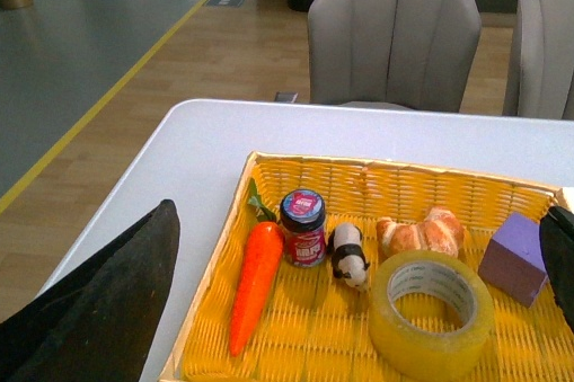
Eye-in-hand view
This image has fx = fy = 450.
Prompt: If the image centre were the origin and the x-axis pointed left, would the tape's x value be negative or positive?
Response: negative

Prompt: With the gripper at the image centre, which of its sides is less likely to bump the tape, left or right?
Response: left

